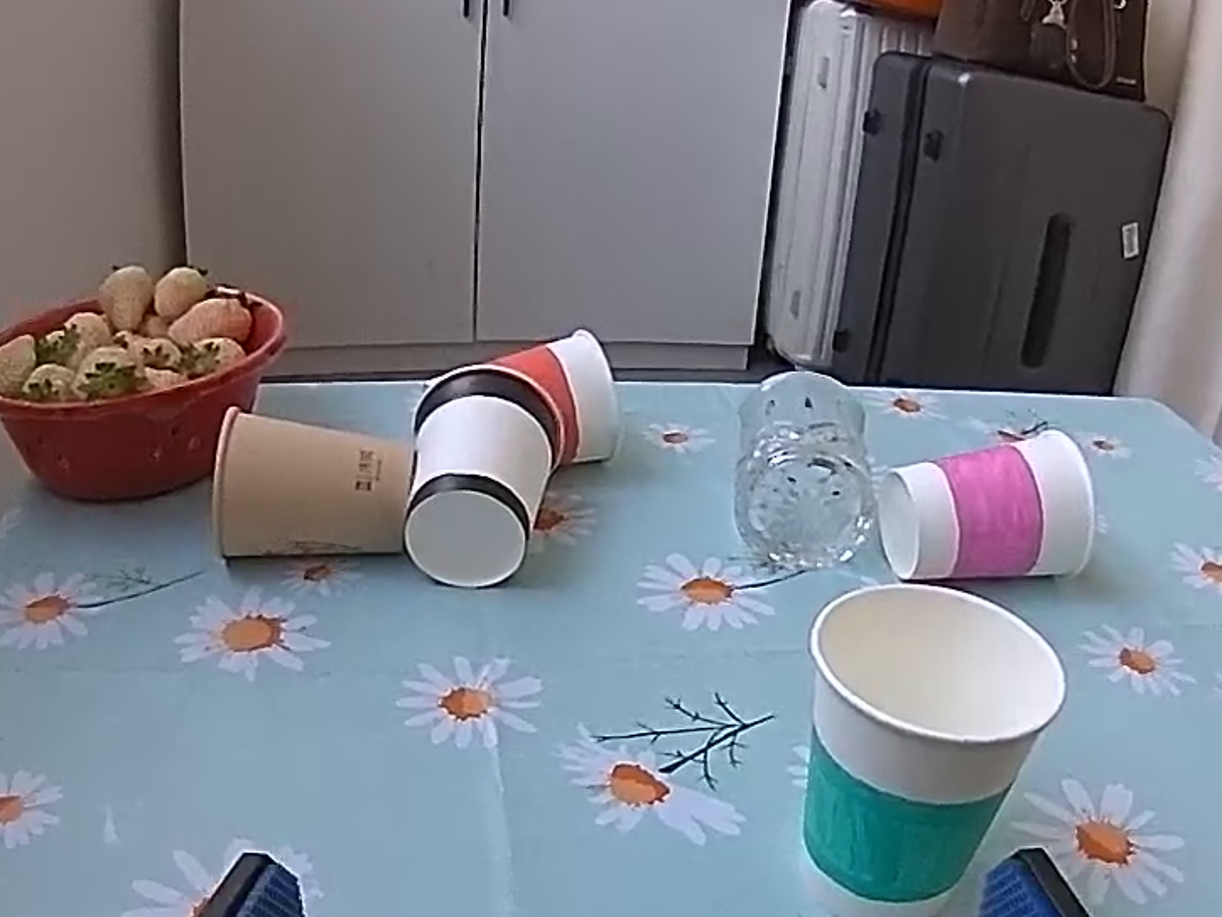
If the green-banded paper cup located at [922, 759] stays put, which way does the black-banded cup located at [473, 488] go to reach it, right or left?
right
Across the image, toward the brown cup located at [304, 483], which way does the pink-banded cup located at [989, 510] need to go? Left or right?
left
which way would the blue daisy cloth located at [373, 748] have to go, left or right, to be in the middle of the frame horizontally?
right
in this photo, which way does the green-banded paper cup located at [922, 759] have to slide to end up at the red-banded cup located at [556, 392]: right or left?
left
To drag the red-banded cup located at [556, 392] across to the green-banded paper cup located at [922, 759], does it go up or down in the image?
down
